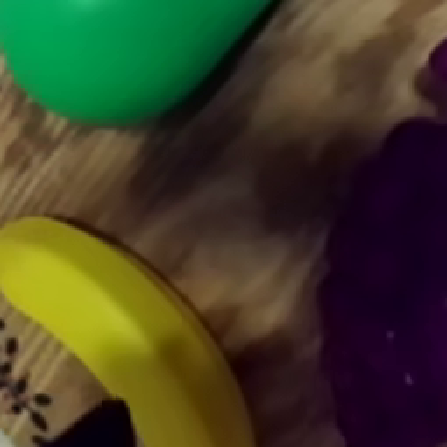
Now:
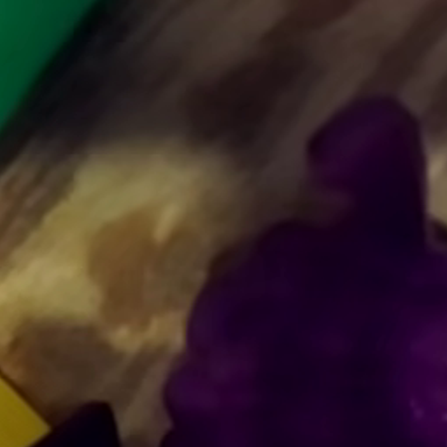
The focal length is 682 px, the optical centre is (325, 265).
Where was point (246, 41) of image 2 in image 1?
[375, 23]
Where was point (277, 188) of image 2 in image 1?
[397, 122]
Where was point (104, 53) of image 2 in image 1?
[276, 31]
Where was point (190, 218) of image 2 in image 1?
[334, 146]
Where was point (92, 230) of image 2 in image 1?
[260, 158]
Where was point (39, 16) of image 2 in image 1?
out of view
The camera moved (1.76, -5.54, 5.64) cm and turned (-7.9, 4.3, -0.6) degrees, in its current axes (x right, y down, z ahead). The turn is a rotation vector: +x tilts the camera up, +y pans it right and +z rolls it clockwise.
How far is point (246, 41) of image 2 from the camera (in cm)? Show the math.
Match in image 1: (375, 23)
Lens distortion: too large to triangulate
Depth by eye ≈ 12.9 cm
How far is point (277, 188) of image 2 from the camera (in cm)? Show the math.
Match in image 1: (397, 122)
Lens distortion: small
Corrected for the turn = (397, 122) rotated by (7.9, -4.3, 0.6) degrees = (349, 22)
Shift in y = 22 − 188 = -166 px
Pixels from centre = 22 − 265 = -243 px
Depth = (focal length × move down − pixels from centre × move ahead) ÷ shift = (682 × (-5.54) − (-243) × 5.64) ÷ (-166) = (-3778.28 − (-1370.52)) ÷ (-166) = -2407.76 ÷ (-166) = 14.5 cm
